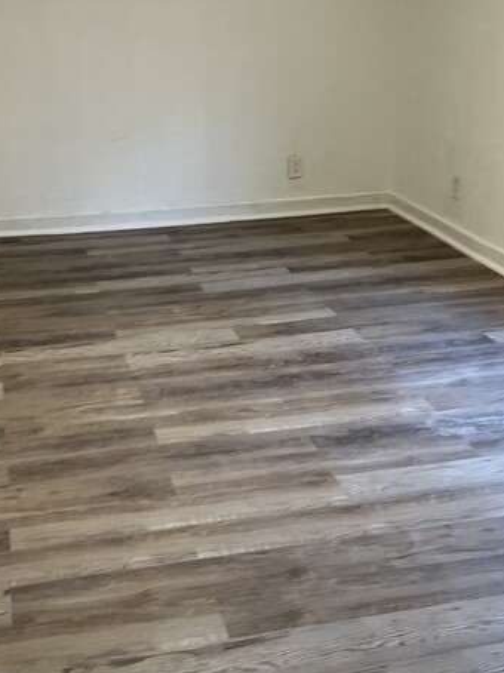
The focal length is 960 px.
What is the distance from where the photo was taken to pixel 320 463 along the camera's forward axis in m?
2.67

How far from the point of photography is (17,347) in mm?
3384

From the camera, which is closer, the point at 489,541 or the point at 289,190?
the point at 489,541

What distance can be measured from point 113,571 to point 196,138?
117 inches

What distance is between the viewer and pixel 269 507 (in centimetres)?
246

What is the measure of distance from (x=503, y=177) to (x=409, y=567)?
236 cm

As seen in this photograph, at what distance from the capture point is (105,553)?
7.43 ft

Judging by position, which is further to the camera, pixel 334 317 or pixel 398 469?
pixel 334 317

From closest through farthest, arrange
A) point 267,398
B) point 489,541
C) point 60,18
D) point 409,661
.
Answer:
point 409,661
point 489,541
point 267,398
point 60,18

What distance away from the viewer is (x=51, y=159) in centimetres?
459

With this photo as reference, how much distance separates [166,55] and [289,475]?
2663 mm

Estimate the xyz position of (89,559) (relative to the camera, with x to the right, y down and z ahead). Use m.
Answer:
(-0.38, 0.52, 2.24)

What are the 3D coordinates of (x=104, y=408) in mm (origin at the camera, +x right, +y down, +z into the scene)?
(-457, 221, 2953)

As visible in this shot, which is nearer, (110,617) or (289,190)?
(110,617)

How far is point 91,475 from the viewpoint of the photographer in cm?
259

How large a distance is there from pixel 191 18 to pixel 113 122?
622 millimetres

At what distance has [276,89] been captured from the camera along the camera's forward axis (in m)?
4.80

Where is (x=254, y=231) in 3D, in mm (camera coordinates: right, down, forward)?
(10, -522, 4760)

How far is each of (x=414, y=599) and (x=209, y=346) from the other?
1.49 metres

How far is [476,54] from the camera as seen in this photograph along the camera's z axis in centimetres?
424

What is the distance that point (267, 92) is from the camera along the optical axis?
15.7 ft

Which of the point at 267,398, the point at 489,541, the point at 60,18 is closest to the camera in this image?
the point at 489,541

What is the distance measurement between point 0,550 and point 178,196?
285cm
